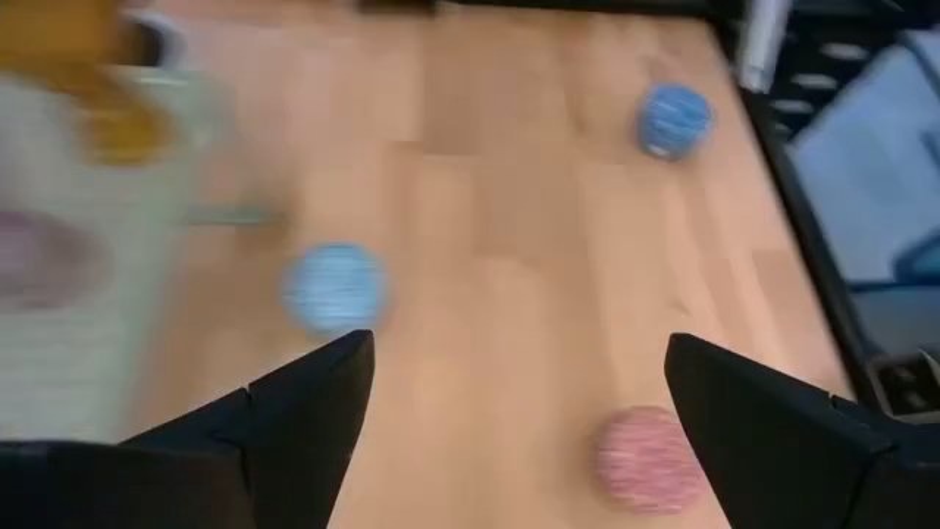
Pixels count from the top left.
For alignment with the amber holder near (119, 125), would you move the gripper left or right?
left

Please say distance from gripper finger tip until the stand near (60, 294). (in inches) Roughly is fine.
about 14 in

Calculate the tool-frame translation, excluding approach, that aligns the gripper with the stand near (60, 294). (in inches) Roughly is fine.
12 in left; 3 in down

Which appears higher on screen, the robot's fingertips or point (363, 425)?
the robot's fingertips

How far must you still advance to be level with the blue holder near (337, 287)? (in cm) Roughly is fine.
about 19 cm

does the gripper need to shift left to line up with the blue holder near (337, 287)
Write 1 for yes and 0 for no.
1

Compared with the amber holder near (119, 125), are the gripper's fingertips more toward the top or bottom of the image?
bottom

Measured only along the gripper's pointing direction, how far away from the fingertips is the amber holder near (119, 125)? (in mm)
about 123 mm

